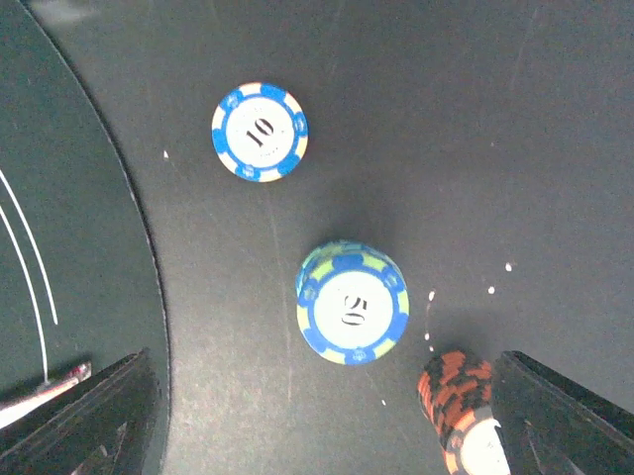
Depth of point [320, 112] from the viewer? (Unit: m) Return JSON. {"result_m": 0.169}
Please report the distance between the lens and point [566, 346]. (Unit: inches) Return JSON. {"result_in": 7.7}
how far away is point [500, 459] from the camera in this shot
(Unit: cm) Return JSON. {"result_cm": 15.1}
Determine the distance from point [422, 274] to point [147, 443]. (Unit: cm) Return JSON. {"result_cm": 13.3}
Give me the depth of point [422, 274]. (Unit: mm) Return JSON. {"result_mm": 183}
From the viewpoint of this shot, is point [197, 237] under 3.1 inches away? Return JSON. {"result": false}
